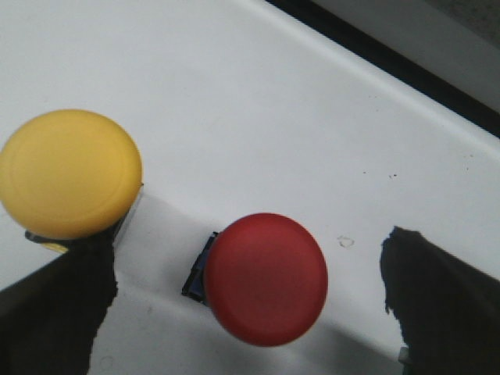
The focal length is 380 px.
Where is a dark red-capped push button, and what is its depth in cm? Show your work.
Location: (266, 276)
Endpoints: (265, 213), (265, 345)
Span in pixels = 345 - 213 = 132 px
Actual span ≈ 3.8 cm
Distance from the camera = focal length · actual span / span in pixels = 380 · 3.8 / 132 = 10.9 cm
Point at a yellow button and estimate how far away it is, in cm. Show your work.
Location: (72, 167)
Endpoints: (71, 109), (71, 238)
Span in pixels = 238 - 109 = 129 px
Actual span ≈ 3.8 cm
Distance from the camera = focal length · actual span / span in pixels = 380 · 3.8 / 129 = 11.2 cm
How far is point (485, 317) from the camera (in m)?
0.067
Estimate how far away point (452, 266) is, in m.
0.079
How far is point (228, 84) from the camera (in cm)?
21.8
